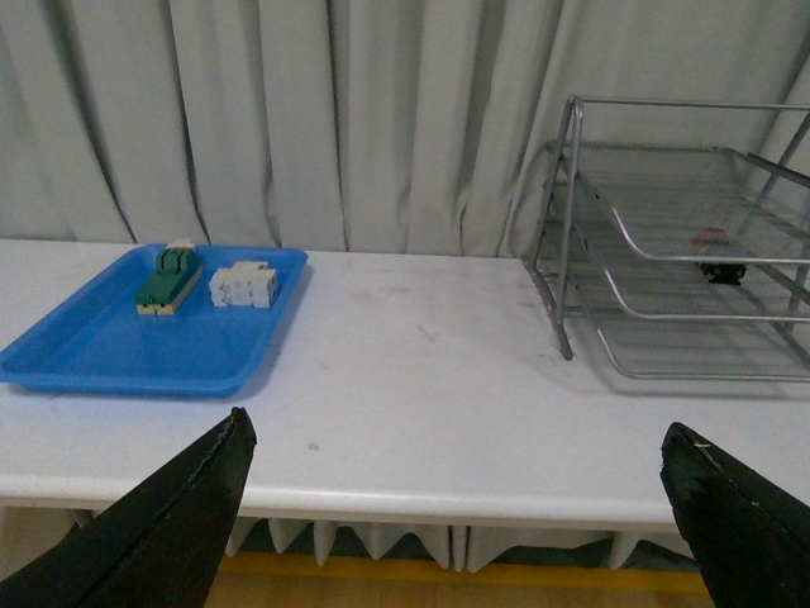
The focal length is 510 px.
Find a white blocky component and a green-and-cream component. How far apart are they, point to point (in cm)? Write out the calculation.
White blocky component: pixel (243, 285), depth ≈ 65.2 cm
Green-and-cream component: pixel (168, 280), depth ≈ 66.5 cm
Gap in the image plane ≈ 10.4 cm
Depth gap = 66.5 - 65.2 = 1.3 cm
Straight-line distance = sqrt(gap in the image plane^2 + depth gap^2) = sqrt(10.4^2 + 1.3^2) = 10.5 cm
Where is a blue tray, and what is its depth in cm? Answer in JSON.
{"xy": [115, 343], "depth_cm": 58.0}
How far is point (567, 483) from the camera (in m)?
0.424
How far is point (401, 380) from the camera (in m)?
0.535
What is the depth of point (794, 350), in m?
0.590
